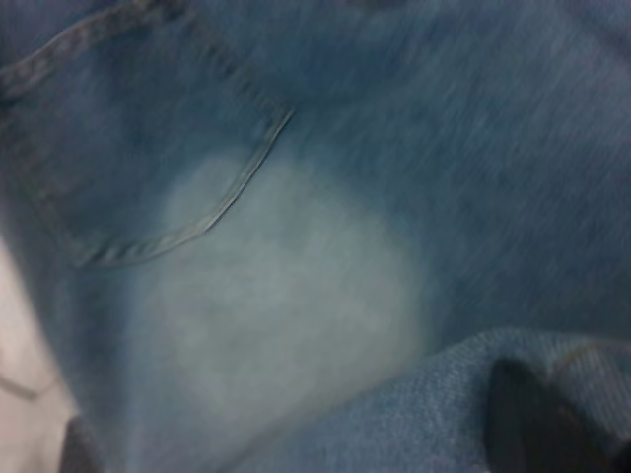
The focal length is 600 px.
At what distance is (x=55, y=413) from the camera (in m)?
0.50
